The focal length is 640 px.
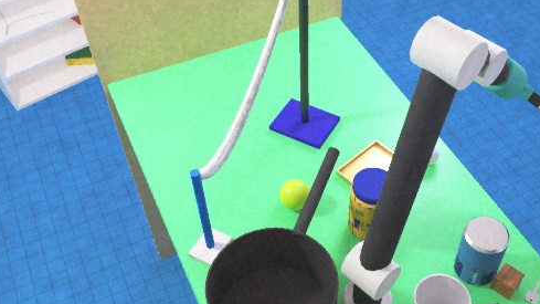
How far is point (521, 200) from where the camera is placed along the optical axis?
2040 mm

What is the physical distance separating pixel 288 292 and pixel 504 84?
49.1cm

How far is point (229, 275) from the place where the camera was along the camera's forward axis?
41.75 inches

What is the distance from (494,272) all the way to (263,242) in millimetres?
389

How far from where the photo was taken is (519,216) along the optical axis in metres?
2.000

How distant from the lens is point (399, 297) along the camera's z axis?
1.058 metres

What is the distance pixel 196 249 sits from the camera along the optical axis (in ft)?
3.705

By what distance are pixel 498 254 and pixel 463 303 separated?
97 millimetres

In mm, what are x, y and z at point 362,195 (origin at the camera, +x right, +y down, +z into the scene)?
(153, 71, 1048)

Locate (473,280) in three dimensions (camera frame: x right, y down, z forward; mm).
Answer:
(342, 217, 1048)

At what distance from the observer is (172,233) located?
1172 millimetres

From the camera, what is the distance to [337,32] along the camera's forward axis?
1534 mm

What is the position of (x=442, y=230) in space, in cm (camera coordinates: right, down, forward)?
(31.4, 14.4, 114.2)

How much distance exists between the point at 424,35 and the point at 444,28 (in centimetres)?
2.4

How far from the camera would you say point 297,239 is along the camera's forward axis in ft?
3.391

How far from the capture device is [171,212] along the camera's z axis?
120.3cm
